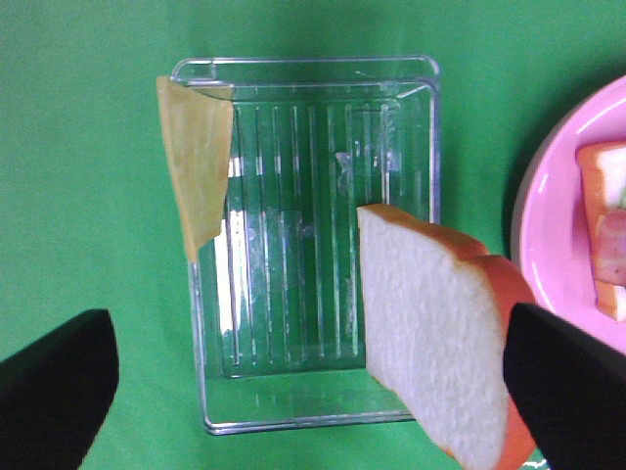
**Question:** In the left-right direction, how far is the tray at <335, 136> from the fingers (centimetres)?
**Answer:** 1.8 cm to the right

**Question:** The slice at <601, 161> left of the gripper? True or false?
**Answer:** false

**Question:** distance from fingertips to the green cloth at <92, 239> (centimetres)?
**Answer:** approximately 21.6 cm

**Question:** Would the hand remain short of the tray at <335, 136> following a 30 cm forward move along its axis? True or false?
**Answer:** false

